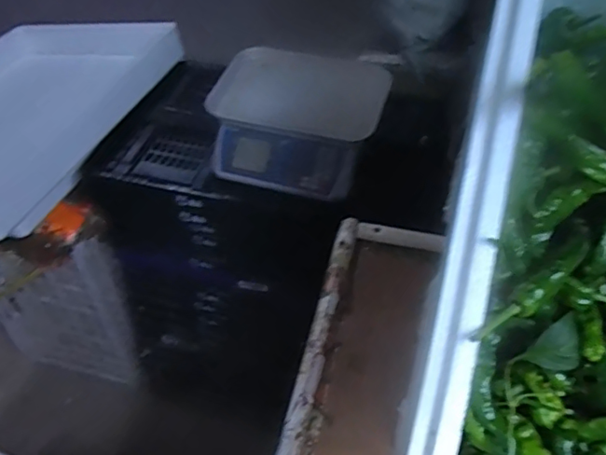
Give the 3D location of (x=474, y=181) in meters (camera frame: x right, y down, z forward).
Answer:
(0.123, -0.033, 0.389)

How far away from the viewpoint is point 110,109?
1.031 metres

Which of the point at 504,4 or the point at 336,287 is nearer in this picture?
the point at 504,4

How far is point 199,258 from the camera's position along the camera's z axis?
3.371 feet

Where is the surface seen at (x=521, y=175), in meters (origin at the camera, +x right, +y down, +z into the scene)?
(0.155, -0.037, 0.385)

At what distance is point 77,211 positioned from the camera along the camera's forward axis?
104.4 cm

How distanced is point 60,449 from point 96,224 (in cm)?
69.3

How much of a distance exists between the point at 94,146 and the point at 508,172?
84.3cm

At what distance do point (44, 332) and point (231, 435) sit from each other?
619 mm

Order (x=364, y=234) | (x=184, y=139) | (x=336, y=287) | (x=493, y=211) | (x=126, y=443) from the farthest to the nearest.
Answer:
1. (x=126, y=443)
2. (x=184, y=139)
3. (x=364, y=234)
4. (x=336, y=287)
5. (x=493, y=211)

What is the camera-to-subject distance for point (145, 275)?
1.121m

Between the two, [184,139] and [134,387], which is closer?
[184,139]

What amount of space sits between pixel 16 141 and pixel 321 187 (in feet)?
1.824

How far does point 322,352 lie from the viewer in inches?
25.95

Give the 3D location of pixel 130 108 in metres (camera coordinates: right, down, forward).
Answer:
(-0.332, -0.229, 1.047)

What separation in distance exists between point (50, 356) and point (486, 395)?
4.595 ft

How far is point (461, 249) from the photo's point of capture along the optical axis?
382mm

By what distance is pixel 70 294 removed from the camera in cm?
121.1

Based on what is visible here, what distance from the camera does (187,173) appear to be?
963 mm

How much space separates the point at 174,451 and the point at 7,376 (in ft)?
1.859

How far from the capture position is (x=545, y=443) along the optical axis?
1.306ft

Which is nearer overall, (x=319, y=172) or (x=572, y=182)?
(x=572, y=182)

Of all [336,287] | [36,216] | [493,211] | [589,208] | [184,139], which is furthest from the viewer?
[184,139]
